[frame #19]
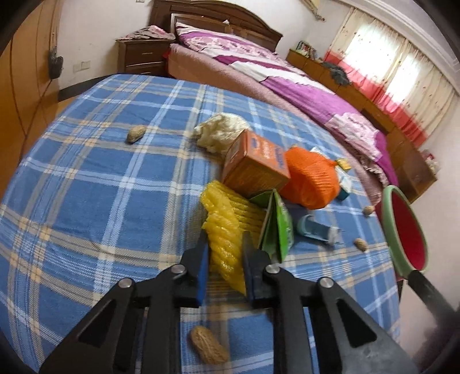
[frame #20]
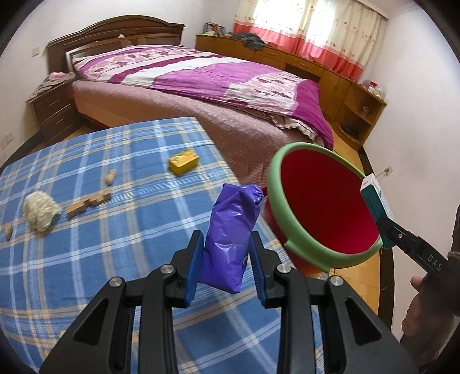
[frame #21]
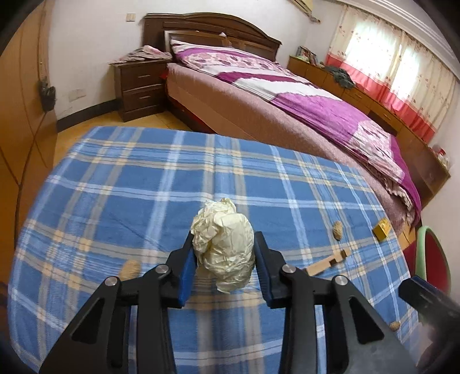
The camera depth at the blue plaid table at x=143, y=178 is 18.3 cm.
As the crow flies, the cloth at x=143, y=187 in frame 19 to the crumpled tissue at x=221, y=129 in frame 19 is 9.8 cm.
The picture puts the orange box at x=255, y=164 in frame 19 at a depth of 14.0 cm.
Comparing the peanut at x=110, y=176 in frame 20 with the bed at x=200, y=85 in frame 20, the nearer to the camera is the peanut.
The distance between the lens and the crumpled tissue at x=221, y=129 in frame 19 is 17.9 cm.
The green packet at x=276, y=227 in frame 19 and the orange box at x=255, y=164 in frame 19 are 5.2 cm apart.
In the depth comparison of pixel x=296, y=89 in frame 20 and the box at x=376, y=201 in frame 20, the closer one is the box at x=376, y=201 in frame 20.
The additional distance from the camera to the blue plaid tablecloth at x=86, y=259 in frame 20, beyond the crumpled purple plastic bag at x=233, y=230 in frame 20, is 2.8 cm.
